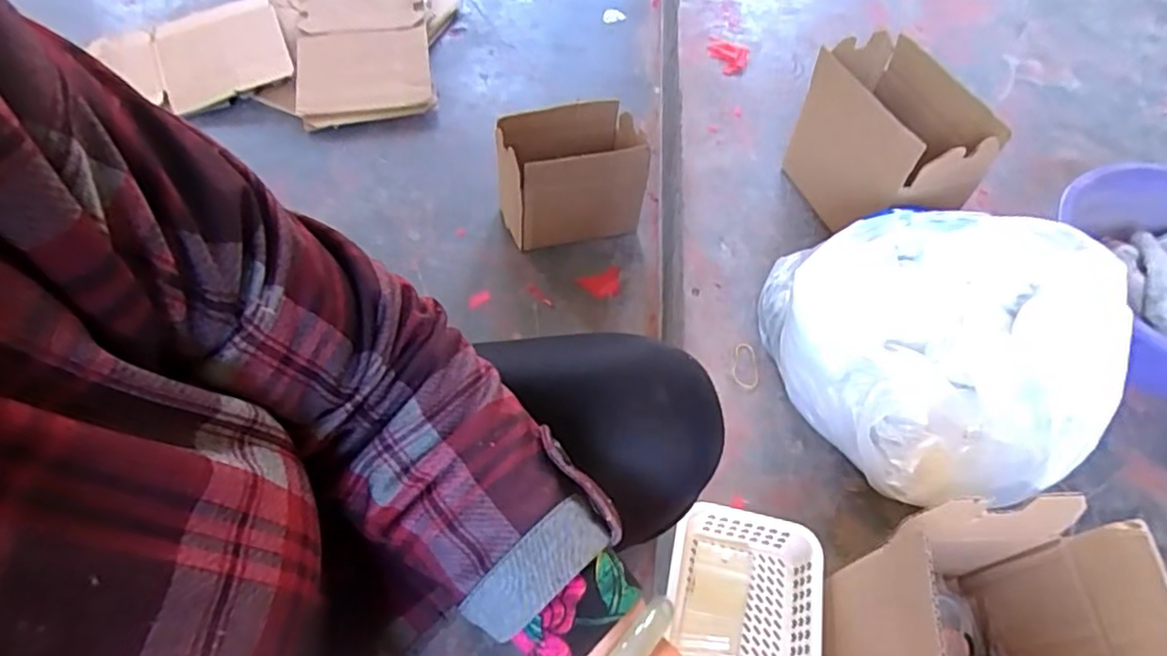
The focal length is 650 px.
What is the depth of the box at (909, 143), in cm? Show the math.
Opposite edges: (818, 52), (974, 191)
Physical size ≈ 24.9 cm
Size in pixels = sqrt((974 - 818)^2 + (191 - 52)^2) = 209 px
Distance from the camera = focal length * physical size / size in pixels = 650 * 24.9 / 209 = 77.4 cm
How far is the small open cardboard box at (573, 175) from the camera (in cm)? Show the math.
Opposite edges: (497, 172), (649, 172)
Physical size ≈ 23.2 cm
Size in pixels = 649 - 497 = 152 px
Distance from the camera = focal length * physical size / size in pixels = 650 * 23.2 / 152 = 99.2 cm
